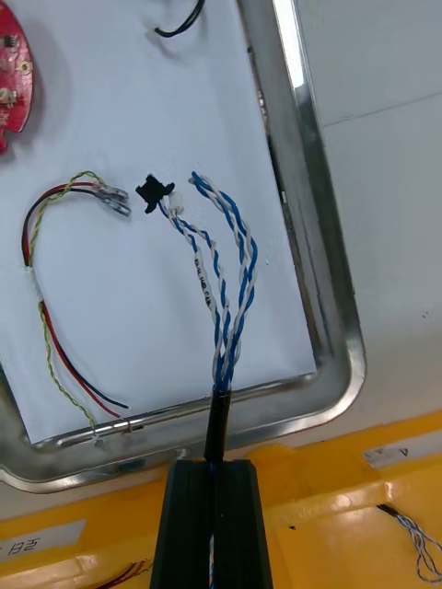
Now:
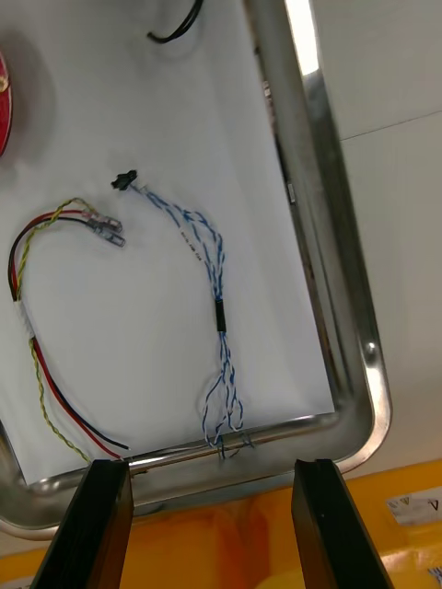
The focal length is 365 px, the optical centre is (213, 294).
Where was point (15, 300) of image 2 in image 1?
[27, 266]
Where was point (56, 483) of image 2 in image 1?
[59, 442]
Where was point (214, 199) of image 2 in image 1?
[210, 176]
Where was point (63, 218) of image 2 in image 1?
[75, 190]
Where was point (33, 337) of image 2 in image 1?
[42, 301]
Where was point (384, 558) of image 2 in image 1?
[359, 491]
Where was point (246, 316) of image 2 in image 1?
[237, 282]
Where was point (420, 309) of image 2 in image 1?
[391, 279]
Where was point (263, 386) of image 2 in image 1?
[253, 349]
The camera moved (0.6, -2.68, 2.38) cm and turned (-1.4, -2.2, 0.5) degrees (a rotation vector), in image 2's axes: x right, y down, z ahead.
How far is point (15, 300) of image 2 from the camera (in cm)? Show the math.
Match in image 1: (27, 266)
Lens distortion: small
With the camera's turn undone = (27, 266) rotated by (1.4, 2.2, -0.5) degrees = (44, 259)
Disparity in y = 259 - 300 = -41 px
Pixels from centre = 259 - 294 = -35 px
Depth = (focal length · move down - pixels from centre · move ahead) / disparity = (365 · (-2.68) - (-35) · 2.38) / (-41) = (-978.2 - (-83.3)) / (-41) = -894.9 / (-41) = 21.8 cm
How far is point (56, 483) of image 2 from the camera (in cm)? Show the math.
Match in image 1: (59, 442)
Lens distortion: small
With the camera's turn undone = (59, 442) rotated by (1.4, 2.2, -0.5) degrees = (78, 431)
Disparity in y = 431 - 483 = -52 px
Pixels from centre = 431 - 294 = 137 px
Depth = (focal length · move down - pixels from centre · move ahead) / disparity = (365 · (-2.68) - 137 · 2.38) / (-52) = (-978.2 - 326.06) / (-52) = -1304.26 / (-52) = 25.1 cm
